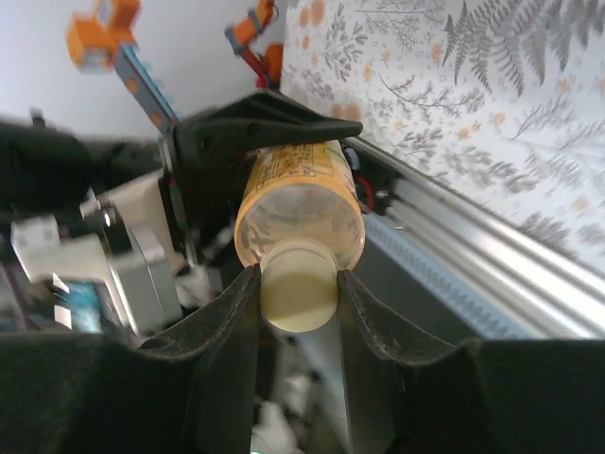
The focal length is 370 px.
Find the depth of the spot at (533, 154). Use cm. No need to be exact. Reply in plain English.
From the lens, the spot at (533, 154) is about 34cm away.

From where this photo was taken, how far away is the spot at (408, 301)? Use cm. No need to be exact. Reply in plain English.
The range from the camera to the spot at (408, 301) is 52cm.

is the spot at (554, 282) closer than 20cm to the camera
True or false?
False

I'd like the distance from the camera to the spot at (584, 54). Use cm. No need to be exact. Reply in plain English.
In camera coordinates, the spot at (584, 54) has a depth of 29cm.

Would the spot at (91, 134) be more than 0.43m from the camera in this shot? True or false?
True

